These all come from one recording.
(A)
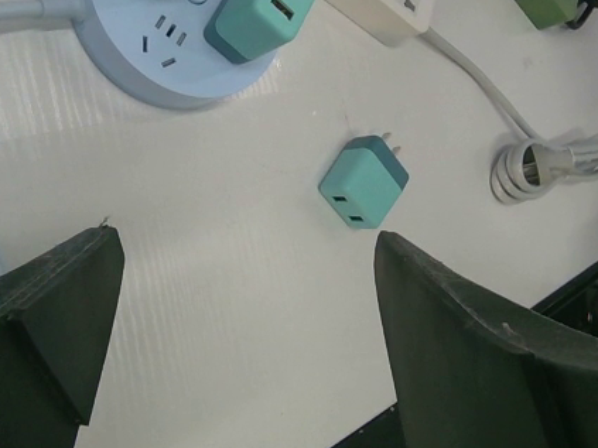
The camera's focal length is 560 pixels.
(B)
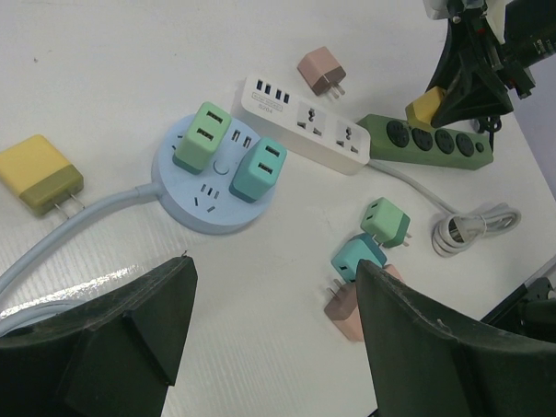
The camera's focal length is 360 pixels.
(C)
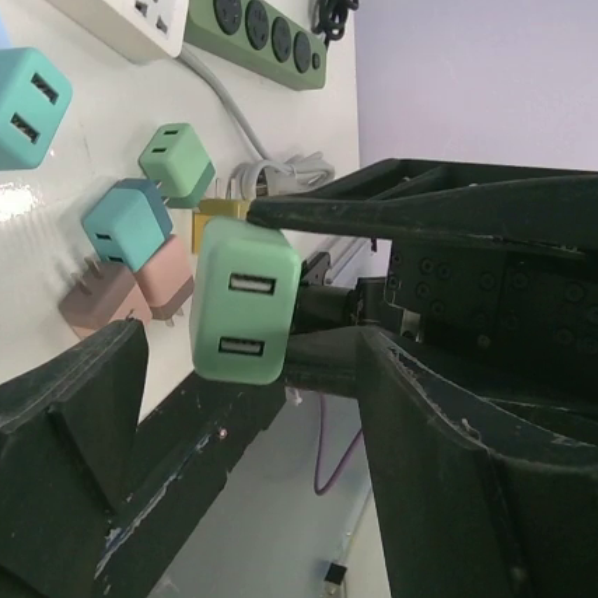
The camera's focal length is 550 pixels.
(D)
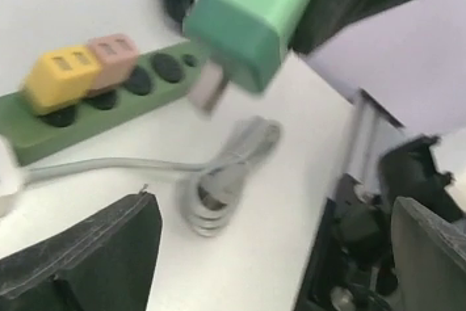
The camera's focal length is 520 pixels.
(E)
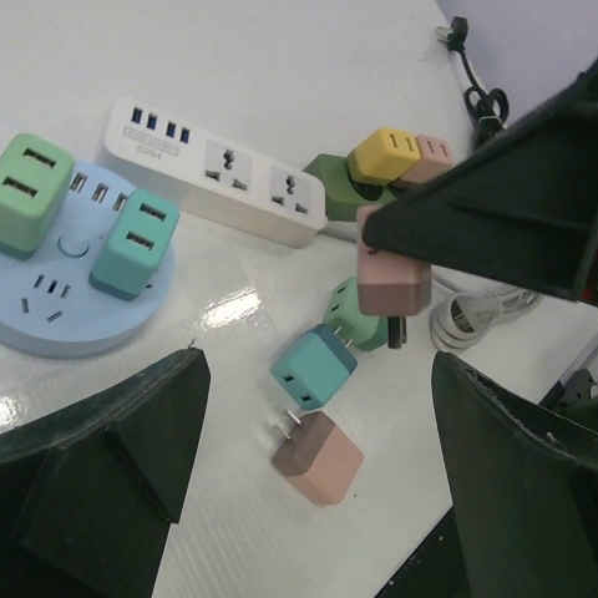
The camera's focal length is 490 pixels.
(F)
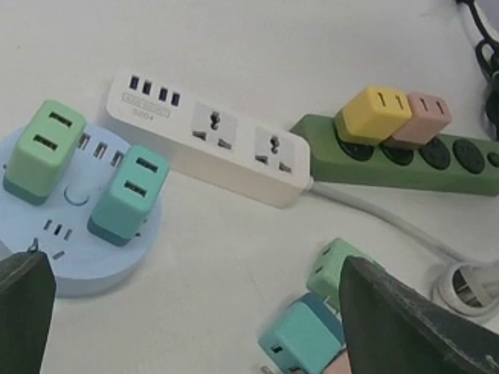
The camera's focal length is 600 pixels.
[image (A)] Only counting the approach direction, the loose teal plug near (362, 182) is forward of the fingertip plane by 122 mm.
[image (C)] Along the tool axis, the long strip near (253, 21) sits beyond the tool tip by 328 mm.
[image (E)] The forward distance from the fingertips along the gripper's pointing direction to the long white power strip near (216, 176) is 190 mm.
